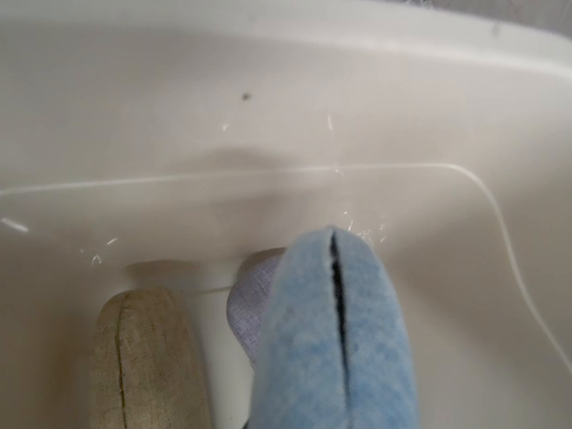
<question>Say the depth of the blue case located at 328,356.</question>
<answer>2.4 inches.</answer>
<question>how far away is the lilac case located at 247,308 from the camera in this shot</question>
<answer>7.5 inches.</answer>
<question>Estimate the camera's range to the tan case located at 149,395.</question>
<answer>5.4 inches.</answer>
<question>i need the depth for the point at 277,108</question>
<answer>2.7 inches.</answer>
<question>distance from camera to the point at 308,60?</question>
<answer>2.5 inches.</answer>
<question>Work out how far the point at 214,298 is from the camera's viewpoint.</question>
<answer>8.3 inches.</answer>
